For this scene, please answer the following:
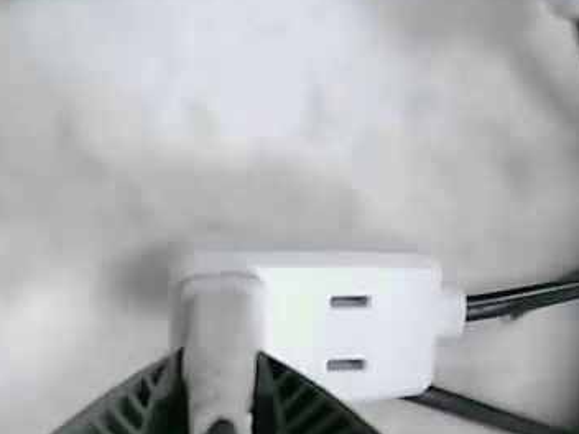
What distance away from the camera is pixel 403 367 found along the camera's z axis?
0.15m

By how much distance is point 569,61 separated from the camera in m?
0.13

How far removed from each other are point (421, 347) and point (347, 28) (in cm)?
6.2

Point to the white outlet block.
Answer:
(354, 324)

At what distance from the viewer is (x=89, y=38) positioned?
4.86 inches

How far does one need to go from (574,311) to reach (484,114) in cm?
4.6

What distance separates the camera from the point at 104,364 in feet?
0.48

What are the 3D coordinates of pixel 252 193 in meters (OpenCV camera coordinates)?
(-0.007, -0.004, 0.136)

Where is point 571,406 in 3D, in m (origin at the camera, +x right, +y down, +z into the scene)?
(0.059, 0.040, 0.160)

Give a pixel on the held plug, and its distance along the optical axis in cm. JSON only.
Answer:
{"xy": [216, 331], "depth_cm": 12.0}

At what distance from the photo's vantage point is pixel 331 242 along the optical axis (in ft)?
0.46

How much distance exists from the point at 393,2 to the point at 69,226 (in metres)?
0.07

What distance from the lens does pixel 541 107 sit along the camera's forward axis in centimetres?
13.5

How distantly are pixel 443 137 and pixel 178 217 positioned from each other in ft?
0.16

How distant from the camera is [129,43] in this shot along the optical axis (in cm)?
12.4

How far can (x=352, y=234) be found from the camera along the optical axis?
14.1 cm
